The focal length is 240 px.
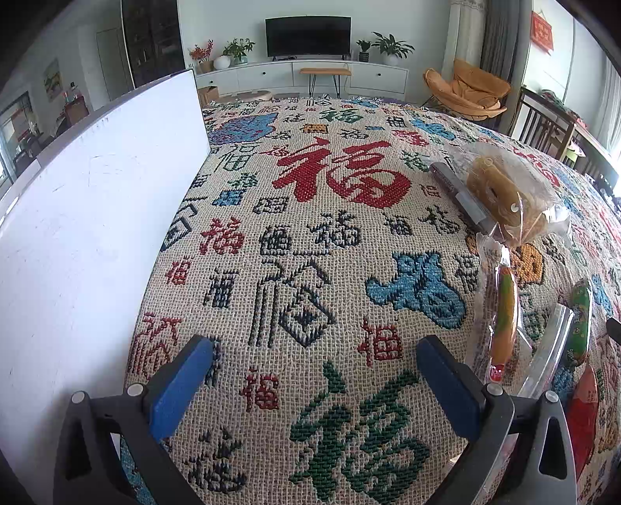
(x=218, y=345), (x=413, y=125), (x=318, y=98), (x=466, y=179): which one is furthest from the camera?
(x=318, y=98)

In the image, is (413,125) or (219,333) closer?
(219,333)

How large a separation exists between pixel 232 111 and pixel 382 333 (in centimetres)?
39.2

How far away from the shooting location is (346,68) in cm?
189.9

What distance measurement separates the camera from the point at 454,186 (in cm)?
17.3

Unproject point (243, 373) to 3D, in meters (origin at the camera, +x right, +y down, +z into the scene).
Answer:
(-0.032, 0.056, 0.100)

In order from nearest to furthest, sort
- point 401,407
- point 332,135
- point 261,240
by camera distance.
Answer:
point 401,407, point 261,240, point 332,135

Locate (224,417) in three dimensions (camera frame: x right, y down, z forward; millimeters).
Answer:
(-40, 74, 86)

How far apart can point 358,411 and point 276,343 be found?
51 mm

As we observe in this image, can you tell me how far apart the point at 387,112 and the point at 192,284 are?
36.7 cm

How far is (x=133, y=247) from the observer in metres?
0.117

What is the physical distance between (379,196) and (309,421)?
6.28 inches

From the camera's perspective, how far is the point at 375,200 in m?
0.176

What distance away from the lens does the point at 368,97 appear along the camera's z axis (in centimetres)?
209.3

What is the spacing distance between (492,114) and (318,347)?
2.006 meters

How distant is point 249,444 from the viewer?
0.079m

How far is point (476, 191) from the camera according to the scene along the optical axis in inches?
6.41

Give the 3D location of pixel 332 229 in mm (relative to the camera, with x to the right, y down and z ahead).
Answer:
(14, -15, 156)

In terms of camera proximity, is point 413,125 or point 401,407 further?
point 413,125

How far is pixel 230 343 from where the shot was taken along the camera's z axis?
0.110 m

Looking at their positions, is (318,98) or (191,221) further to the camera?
(318,98)

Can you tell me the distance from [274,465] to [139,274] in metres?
0.129

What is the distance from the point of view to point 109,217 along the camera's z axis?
0.094 m
